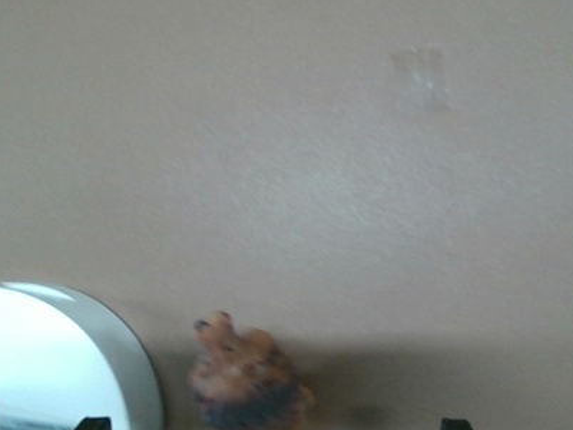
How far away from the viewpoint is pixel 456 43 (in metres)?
0.236

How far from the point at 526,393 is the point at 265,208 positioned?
131 millimetres

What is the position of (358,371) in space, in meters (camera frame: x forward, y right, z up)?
(0.227, 0.030, -0.065)

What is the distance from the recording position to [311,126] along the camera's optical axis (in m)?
0.238

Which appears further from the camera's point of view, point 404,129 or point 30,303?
point 404,129

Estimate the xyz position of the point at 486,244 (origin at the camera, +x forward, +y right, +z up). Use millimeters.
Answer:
(227, 83, -12)

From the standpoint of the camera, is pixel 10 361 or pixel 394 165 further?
pixel 394 165

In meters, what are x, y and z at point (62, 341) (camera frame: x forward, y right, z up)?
(0.204, -0.081, -0.046)

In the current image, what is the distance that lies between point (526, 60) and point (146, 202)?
0.569 feet

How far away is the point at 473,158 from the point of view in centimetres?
23.1

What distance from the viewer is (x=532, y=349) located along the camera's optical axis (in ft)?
0.726

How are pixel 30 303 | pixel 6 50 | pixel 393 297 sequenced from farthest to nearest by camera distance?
pixel 6 50
pixel 393 297
pixel 30 303

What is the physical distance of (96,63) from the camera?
249 mm

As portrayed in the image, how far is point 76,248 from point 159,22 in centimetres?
10.6

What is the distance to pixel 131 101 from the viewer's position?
24.6 centimetres

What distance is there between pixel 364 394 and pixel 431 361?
0.101 ft

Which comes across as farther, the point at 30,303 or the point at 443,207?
the point at 443,207

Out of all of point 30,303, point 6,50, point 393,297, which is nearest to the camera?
point 30,303

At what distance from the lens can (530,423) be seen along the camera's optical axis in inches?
8.61

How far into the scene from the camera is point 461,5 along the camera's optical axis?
0.777 feet

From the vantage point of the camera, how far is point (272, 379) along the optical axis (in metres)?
0.168

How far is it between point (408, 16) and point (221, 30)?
0.082 m

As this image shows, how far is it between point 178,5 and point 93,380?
16.1cm
